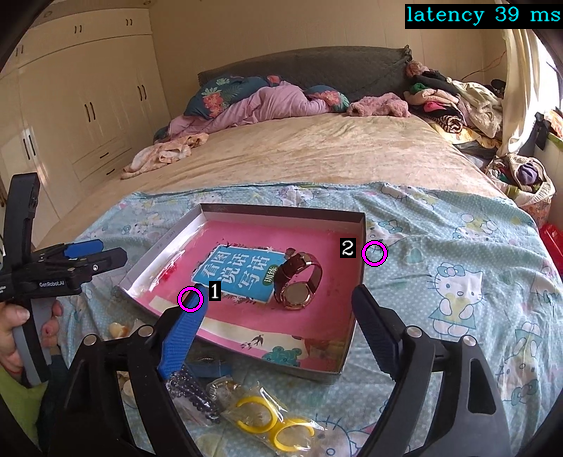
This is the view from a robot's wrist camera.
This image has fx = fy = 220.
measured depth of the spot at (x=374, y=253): 28 cm.
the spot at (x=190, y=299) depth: 10 cm.
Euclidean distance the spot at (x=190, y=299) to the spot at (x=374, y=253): 25 cm.
